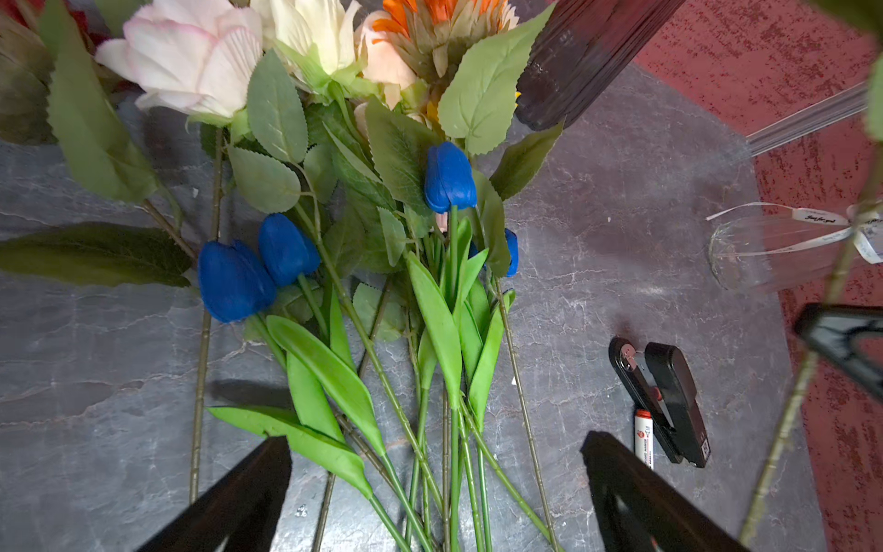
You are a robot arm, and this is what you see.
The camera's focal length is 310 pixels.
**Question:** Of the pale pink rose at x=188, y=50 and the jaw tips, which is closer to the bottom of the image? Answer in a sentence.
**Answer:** The jaw tips are nearer the bottom of the image than the pale pink rose at x=188, y=50.

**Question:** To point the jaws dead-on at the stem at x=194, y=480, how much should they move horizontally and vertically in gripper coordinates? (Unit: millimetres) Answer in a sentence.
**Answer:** The sideways and vertical offset from the gripper's axis to the stem at x=194, y=480 is 142 mm left and 94 mm down.

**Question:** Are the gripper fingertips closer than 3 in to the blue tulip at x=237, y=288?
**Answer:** no

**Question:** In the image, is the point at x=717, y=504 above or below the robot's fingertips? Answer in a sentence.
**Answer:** In the image, the point at x=717, y=504 is below the robot's fingertips.

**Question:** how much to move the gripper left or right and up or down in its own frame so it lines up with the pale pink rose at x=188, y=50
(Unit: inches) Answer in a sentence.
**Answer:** In the gripper frame, pointing the fingers straight at the pale pink rose at x=188, y=50 calls for a shift of 4.9 in left and 4.4 in up.

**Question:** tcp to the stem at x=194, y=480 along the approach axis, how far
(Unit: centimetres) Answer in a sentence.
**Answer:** To be level with the stem at x=194, y=480, the gripper must still advance 4.8 cm.

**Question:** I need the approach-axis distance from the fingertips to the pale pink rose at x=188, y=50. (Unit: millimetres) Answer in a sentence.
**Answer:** For the fingertips to be even with the pale pink rose at x=188, y=50, the arm must advance 124 mm.

